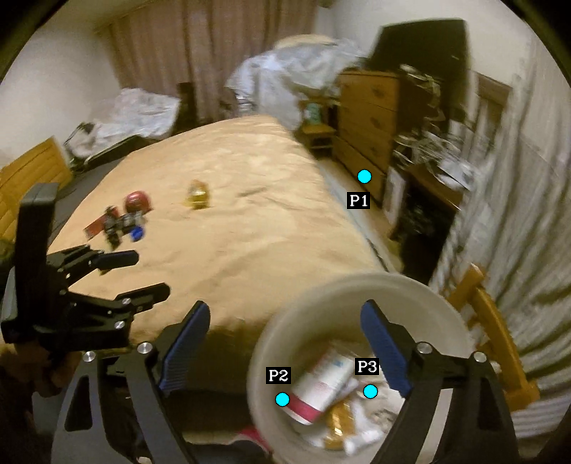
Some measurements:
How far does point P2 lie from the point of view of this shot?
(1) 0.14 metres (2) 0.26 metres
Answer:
2
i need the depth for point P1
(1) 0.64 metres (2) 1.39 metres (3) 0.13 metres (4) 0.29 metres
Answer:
2
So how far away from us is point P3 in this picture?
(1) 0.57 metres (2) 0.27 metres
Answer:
2
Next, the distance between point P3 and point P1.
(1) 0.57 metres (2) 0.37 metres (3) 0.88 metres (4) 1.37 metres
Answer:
4
